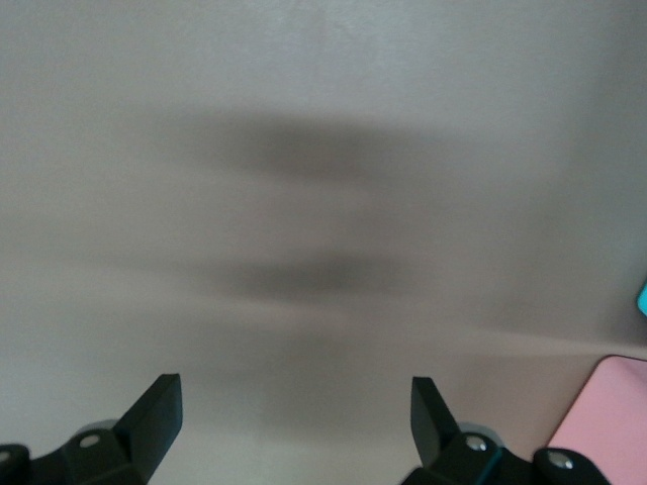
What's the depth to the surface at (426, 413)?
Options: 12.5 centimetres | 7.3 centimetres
12.5 centimetres
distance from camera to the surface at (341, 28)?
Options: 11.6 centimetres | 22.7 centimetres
22.7 centimetres
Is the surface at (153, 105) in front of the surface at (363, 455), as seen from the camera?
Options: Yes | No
Yes
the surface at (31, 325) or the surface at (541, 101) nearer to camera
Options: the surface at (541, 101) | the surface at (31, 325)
the surface at (541, 101)
